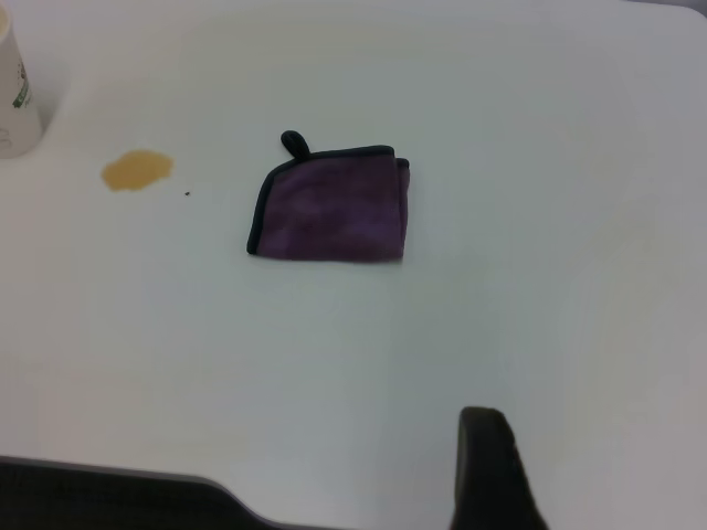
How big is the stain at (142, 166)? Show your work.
True span: about 5.7 cm
Endpoints: (106, 183), (166, 156)
Span in the image = sqrt((166 - 106)^2 + (183 - 156)^2) = 66 px
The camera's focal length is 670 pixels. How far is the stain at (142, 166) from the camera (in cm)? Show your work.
Depth = focal length * true span / span in the image = 670 * 5.7 / 66 = 57.9 cm
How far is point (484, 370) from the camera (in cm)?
50.9
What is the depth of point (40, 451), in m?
0.474
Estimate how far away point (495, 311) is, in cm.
53.7
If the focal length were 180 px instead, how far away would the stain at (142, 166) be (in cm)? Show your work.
Depth = focal length * true span / span in the image = 180 * 5.7 / 66 = 15.5 cm
